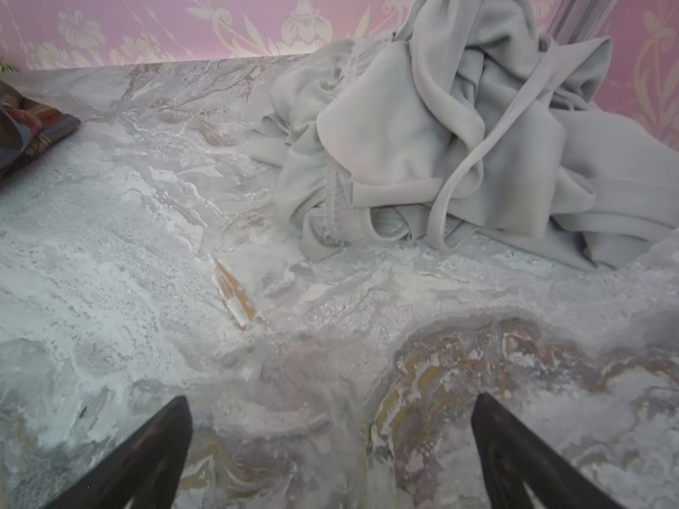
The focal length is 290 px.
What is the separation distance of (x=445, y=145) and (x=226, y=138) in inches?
7.48

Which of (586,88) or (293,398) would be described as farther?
(586,88)

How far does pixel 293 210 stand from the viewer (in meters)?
0.180

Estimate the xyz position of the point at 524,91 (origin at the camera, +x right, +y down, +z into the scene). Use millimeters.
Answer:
(96, -80, 151)

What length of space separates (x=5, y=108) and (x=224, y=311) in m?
0.243

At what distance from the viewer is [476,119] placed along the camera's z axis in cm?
15.3

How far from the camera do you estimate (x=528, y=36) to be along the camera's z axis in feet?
0.514

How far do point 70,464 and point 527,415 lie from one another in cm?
20.9

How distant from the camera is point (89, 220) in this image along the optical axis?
0.203 metres

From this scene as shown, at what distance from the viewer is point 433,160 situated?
6.65 inches

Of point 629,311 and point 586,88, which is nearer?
point 629,311

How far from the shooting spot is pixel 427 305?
0.167m

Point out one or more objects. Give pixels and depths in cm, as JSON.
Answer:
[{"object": "cloth", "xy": [469, 145], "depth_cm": 15.4}]

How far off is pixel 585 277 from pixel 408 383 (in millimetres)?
126

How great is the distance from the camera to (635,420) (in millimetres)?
138

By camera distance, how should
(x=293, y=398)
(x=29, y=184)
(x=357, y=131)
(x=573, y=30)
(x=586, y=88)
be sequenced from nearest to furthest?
(x=293, y=398)
(x=357, y=131)
(x=586, y=88)
(x=29, y=184)
(x=573, y=30)

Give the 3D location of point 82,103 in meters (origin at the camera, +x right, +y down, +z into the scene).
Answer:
(-0.274, -0.150, 0.289)

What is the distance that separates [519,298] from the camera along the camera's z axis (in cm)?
17.0
